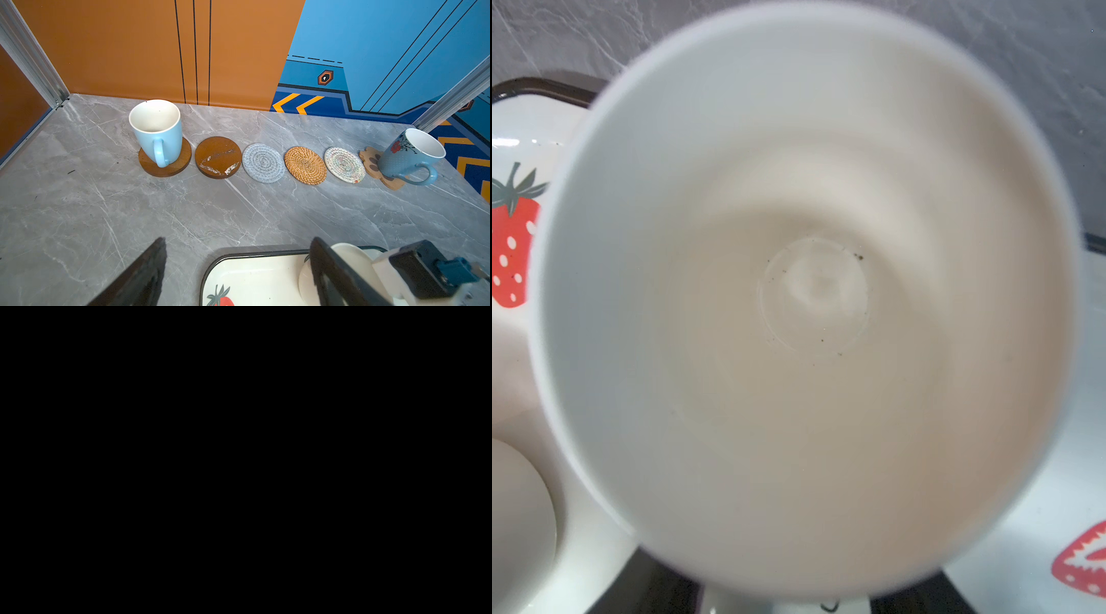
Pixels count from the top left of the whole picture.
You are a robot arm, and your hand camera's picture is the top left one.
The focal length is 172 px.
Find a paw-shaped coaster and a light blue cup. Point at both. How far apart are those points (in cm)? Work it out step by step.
Paw-shaped coaster: at (371, 162), depth ≈ 46.6 cm
Light blue cup: at (156, 132), depth ≈ 27.5 cm
Difference in the image plane ≈ 49.6 cm
Depth difference = 46.6 - 27.5 = 19.1 cm
Straight-line distance = √(difference in the image plane² + depth difference²) = √(49.6² + 19.1²) = 53.2 cm
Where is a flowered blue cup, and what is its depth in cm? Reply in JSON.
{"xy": [408, 156], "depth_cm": 37.9}
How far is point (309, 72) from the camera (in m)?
0.492
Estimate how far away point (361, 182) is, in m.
0.428
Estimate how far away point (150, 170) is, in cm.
35.3
